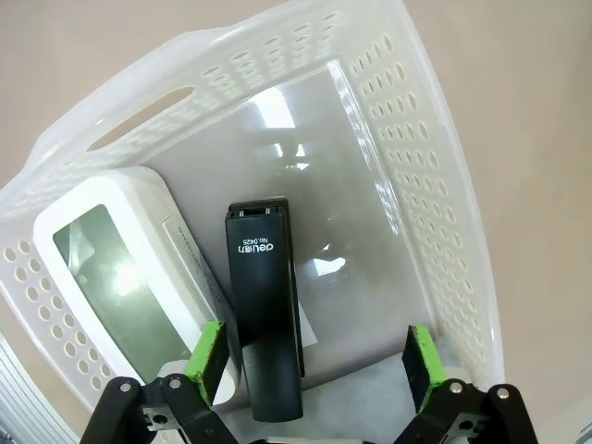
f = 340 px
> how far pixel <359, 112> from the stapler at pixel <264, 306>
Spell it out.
one hundred twenty-three millimetres
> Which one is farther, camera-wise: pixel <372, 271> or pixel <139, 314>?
pixel <372, 271>
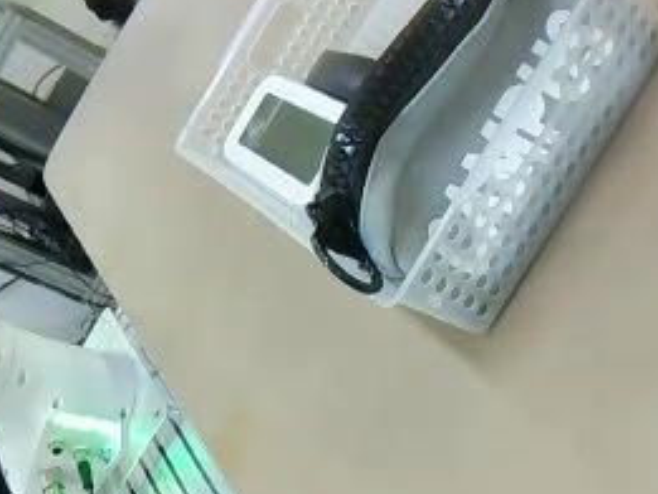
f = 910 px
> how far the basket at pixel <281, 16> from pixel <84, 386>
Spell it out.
four hundred seventy-nine millimetres
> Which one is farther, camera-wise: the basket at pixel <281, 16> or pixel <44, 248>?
pixel <44, 248>
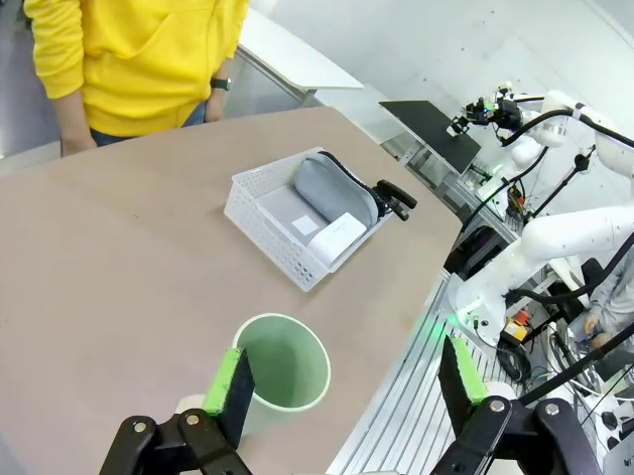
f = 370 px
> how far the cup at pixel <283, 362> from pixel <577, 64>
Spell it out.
three thousand three hundred eighty-two millimetres
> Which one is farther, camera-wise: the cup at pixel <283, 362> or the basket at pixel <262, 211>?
the basket
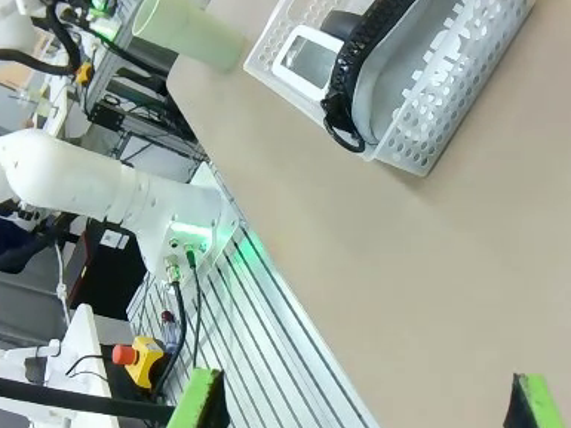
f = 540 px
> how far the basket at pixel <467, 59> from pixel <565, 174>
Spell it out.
one hundred twenty-eight millimetres
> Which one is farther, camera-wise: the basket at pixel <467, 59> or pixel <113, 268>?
pixel <113, 268>
